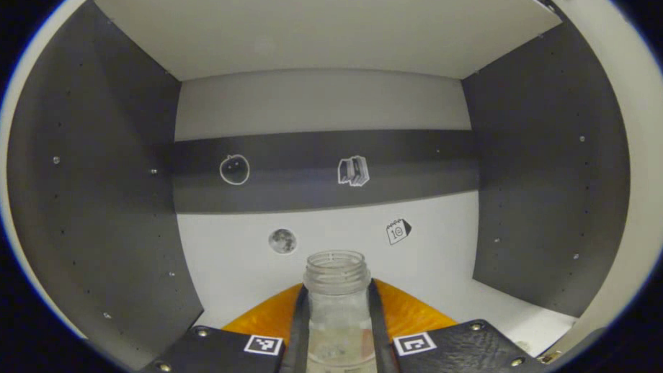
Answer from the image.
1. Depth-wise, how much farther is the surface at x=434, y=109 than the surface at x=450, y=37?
approximately 13.6 centimetres
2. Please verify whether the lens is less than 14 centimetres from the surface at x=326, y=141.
nope
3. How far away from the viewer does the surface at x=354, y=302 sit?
approximately 11.8 centimetres
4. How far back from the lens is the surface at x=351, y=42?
approximately 24.7 centimetres
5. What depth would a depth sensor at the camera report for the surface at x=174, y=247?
approximately 28.4 centimetres
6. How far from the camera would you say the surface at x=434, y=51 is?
approximately 26.2 centimetres
